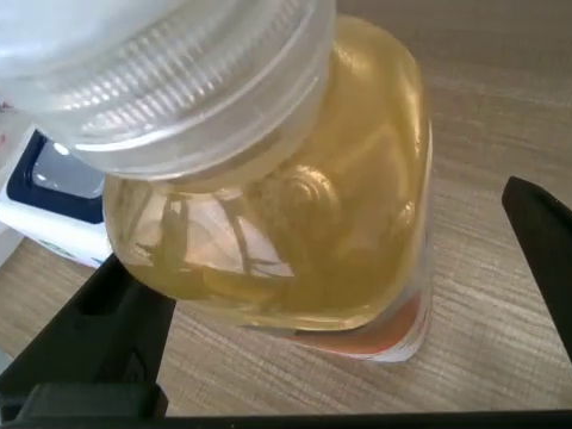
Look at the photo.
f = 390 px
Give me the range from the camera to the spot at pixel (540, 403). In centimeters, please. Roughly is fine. Maybe 15 centimeters.
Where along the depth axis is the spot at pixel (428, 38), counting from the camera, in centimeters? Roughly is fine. The spot at pixel (428, 38) sits about 26 centimeters away.
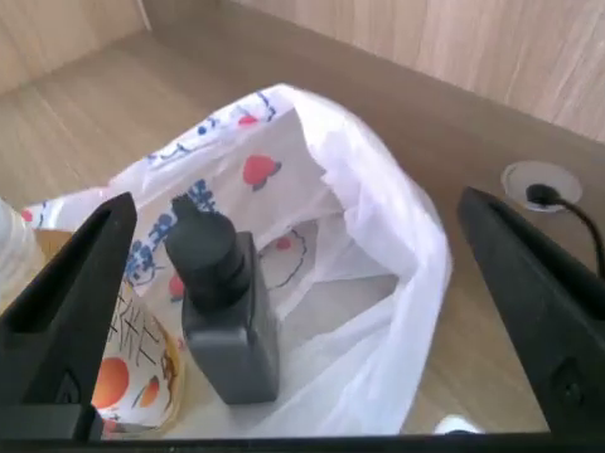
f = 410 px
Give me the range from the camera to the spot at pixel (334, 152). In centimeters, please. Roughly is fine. Maybe 27 centimeters.
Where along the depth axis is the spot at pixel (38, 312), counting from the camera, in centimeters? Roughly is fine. The spot at pixel (38, 312) sits about 8 centimeters away.
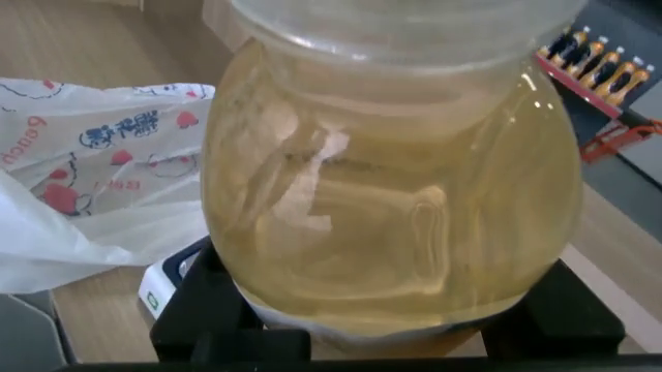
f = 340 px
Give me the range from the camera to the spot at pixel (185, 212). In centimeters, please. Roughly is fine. Maybe 46 centimeters.
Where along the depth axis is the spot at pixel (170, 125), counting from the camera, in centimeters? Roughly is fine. The spot at pixel (170, 125) sits about 51 centimeters away.
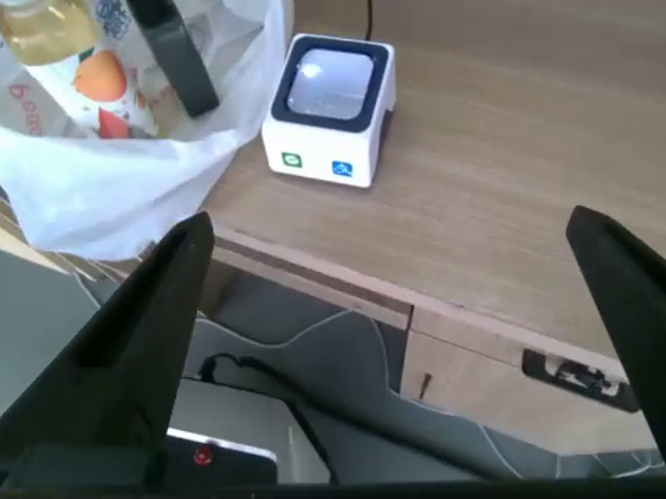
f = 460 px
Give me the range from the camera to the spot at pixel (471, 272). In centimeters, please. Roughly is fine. Maybe 37 centimeters.
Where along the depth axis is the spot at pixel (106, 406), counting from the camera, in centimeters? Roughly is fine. The spot at pixel (106, 406) sits about 7 centimeters away.
